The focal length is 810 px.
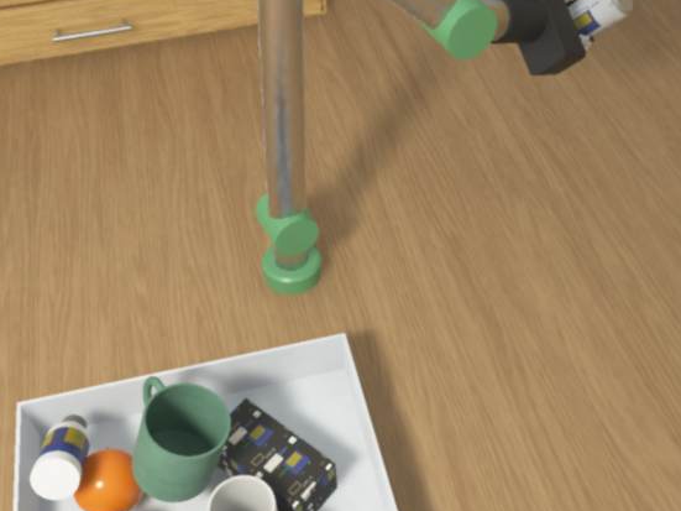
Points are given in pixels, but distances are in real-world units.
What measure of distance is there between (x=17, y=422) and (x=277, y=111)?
1.546ft

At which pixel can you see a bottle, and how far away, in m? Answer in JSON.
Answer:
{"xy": [62, 459], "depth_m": 0.848}

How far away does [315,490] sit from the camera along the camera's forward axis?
90.2cm

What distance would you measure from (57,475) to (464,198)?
0.725 metres

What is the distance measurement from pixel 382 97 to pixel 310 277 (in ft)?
1.513

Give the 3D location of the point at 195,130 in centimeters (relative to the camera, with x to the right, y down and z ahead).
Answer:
(-25.1, -21.6, 141.8)

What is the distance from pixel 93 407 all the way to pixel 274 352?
23.3 cm

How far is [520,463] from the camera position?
97.2 cm

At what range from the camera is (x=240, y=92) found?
4.878ft

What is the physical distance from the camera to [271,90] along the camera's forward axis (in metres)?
0.930

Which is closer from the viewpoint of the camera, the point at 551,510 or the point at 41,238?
the point at 551,510

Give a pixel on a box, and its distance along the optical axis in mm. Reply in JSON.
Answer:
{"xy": [278, 462], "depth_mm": 913}

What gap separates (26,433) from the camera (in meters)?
0.968

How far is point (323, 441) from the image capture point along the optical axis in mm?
1000

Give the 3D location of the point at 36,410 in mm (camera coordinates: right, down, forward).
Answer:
(-366, 186, 982)

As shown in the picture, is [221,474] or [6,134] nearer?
[221,474]

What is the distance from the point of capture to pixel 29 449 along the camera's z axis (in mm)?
964

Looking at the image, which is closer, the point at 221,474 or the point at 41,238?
the point at 221,474

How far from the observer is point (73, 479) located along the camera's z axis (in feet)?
2.809
